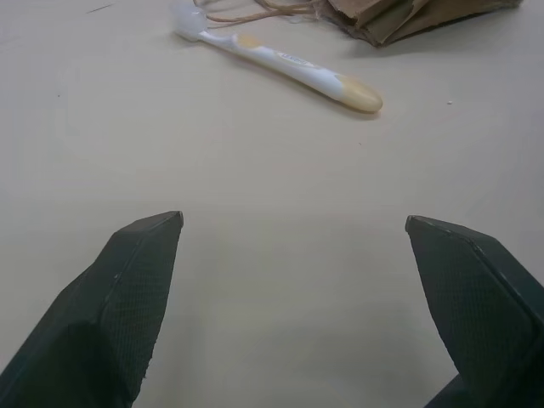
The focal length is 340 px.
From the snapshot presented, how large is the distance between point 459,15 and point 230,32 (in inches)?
6.17

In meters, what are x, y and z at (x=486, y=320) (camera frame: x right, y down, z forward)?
(0.042, 0.023, 0.065)

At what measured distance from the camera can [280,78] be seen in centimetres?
20.0

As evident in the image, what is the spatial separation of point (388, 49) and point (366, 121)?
7.5 centimetres

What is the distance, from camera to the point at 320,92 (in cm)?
19.1

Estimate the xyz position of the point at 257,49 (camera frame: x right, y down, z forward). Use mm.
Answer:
(-9, -98, 210)

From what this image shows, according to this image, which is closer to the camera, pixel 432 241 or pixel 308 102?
pixel 432 241

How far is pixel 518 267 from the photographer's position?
6.6cm

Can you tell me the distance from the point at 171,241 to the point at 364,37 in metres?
0.201

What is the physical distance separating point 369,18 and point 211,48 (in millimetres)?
111

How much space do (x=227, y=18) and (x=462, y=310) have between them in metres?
0.258

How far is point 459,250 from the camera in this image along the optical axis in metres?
0.075

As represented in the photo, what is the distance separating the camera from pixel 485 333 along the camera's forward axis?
0.065m

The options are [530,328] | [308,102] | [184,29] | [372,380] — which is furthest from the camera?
[184,29]

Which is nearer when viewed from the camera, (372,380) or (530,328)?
(530,328)

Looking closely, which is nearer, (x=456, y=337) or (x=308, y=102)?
(x=456, y=337)

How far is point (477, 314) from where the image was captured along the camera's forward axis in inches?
2.68

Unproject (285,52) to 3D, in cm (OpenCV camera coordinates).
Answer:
(0.9, -9.9, 21.7)

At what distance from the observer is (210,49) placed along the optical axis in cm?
22.8

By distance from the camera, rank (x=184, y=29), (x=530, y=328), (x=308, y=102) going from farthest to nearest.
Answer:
(x=184, y=29) > (x=308, y=102) > (x=530, y=328)

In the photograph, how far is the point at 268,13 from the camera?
0.843 feet

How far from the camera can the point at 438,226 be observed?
87mm

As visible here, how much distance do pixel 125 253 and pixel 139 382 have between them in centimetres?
2.7
